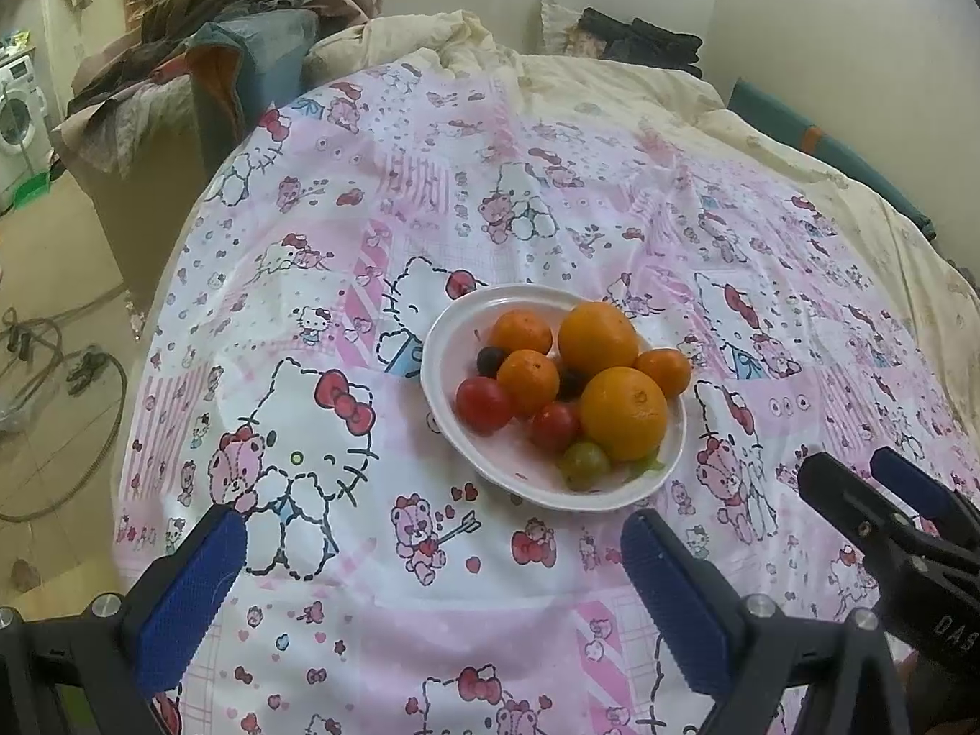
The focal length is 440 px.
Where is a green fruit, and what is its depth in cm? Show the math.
Location: (583, 466)
Endpoints: (564, 481), (601, 448)
Apparent span = sqrt((601 - 564)^2 + (481 - 448)^2) = 50 px
Actual span ≈ 3.1 cm
Distance = focal length * actual span / apparent span = 440 * 3.1 / 50 = 27.3 cm
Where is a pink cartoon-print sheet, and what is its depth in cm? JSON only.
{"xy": [423, 644], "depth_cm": 19.5}
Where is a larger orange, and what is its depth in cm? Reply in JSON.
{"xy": [623, 404], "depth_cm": 25.7}
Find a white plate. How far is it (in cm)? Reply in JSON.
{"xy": [503, 456], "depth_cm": 27.8}
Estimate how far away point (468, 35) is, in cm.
81.1
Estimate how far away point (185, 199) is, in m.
0.624
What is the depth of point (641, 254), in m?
0.427
